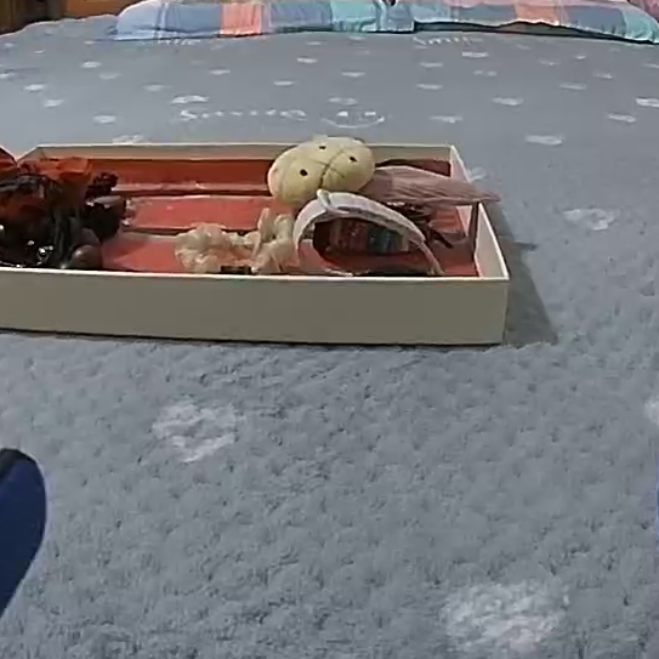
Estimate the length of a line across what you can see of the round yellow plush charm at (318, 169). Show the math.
Physical size ≈ 5.9 cm
Edge pixels: (268, 182), (373, 156)
Size in pixels = √((373 − 268)² + (182 − 156)²) = 108 px
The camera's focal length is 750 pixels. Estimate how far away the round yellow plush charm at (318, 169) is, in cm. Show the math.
Distance from the camera = focal length × physical size ÷ size in pixels = 750 × 5.9 ÷ 108 = 41.0 cm
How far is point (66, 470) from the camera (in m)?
0.26
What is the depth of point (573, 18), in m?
1.58
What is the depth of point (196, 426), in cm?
28.7
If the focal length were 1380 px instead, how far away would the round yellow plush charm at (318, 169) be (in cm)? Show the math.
Distance from the camera = focal length × physical size ÷ size in pixels = 1380 × 5.9 ÷ 108 = 75.4 cm
